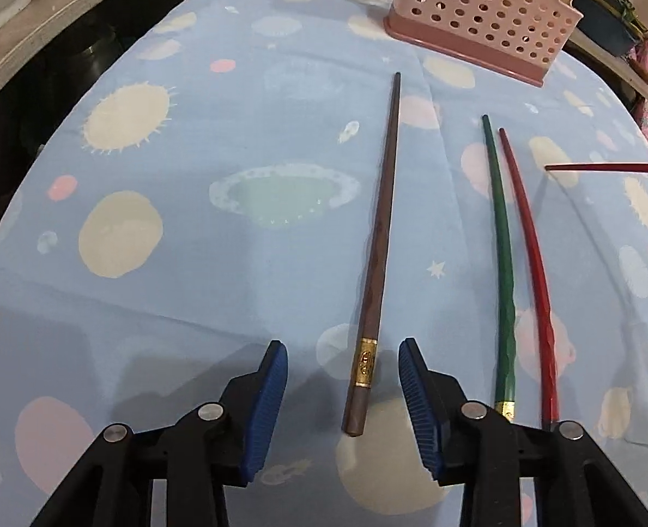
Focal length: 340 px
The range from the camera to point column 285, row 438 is 115 mm.
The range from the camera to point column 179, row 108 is 180 mm.
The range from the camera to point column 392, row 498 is 108 mm.
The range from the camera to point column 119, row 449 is 60 mm.
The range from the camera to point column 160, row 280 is 134 mm.
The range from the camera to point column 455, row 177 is 183 mm.
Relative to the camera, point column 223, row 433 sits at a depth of 72 mm.
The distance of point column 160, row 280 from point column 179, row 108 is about 114 mm.
